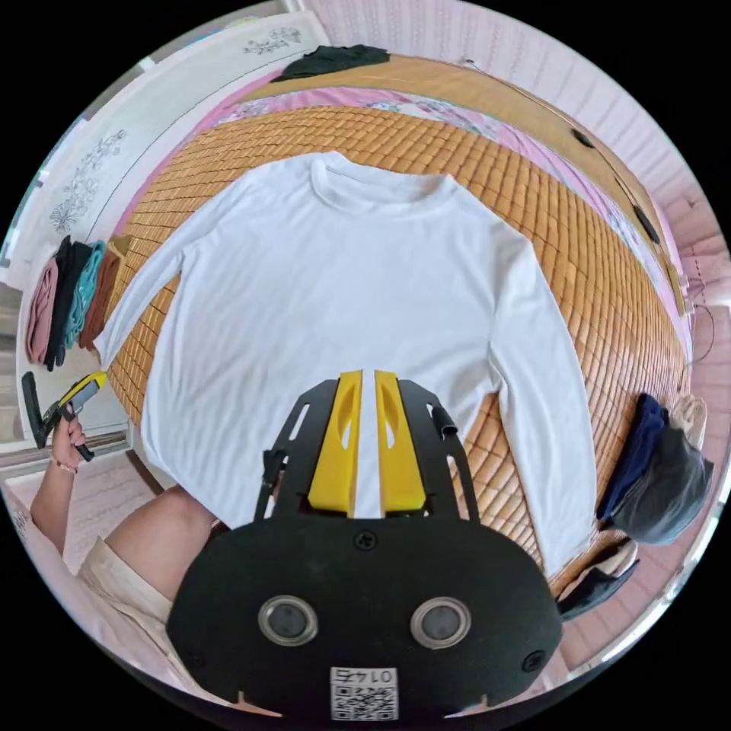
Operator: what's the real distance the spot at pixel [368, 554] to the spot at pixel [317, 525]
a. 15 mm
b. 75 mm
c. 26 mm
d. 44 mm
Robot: a. 15 mm
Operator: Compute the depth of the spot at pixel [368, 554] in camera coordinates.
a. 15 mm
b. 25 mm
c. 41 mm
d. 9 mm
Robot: c. 41 mm
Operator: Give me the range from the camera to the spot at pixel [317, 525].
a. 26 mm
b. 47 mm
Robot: b. 47 mm
